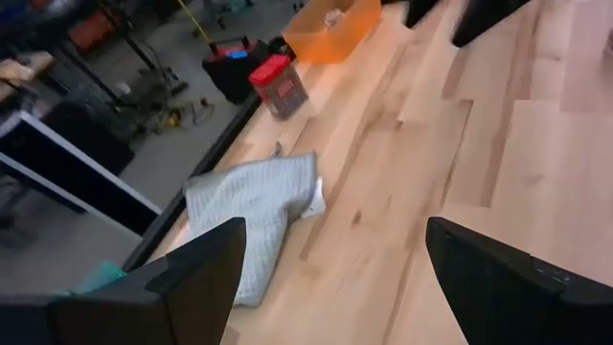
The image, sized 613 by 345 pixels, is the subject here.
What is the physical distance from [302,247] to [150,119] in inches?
124.56

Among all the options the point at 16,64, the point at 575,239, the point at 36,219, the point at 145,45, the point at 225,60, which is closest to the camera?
the point at 575,239

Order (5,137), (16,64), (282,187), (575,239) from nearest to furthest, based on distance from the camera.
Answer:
(575,239) < (282,187) < (5,137) < (16,64)

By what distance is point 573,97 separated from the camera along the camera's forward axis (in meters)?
0.343

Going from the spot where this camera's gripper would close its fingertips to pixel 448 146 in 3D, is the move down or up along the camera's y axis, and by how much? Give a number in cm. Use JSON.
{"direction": "up", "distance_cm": 5.4}

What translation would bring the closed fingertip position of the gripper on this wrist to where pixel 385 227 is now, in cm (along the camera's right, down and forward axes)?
(7.3, 3.7, 22.8)

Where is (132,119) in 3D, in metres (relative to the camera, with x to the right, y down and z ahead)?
(-1.813, -0.577, 3.162)

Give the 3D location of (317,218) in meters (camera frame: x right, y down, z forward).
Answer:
(0.010, 0.052, 0.381)

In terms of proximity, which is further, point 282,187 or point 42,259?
point 42,259

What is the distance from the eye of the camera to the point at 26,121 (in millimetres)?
1017

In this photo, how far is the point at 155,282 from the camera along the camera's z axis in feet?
0.202

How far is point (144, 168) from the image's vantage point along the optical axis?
2.508 metres

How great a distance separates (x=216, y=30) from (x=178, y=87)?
118.1 cm

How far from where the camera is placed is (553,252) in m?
0.261

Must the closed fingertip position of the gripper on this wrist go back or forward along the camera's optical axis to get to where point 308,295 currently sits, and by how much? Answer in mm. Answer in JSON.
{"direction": "forward", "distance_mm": 215}

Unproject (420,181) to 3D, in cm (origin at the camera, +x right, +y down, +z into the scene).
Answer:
(12.7, 0.7, 35.5)

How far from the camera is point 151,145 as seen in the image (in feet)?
8.877

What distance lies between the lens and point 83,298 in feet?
0.130

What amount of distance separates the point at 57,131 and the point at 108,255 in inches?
42.84

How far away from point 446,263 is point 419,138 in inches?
12.82

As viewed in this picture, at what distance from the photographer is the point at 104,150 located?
8.317ft

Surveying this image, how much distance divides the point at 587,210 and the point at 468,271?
10.88 inches

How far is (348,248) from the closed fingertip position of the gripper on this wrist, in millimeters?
240

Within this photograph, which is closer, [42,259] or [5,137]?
[5,137]

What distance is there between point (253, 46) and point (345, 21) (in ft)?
5.296

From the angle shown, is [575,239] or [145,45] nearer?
[575,239]

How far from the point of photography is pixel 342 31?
1.798 feet
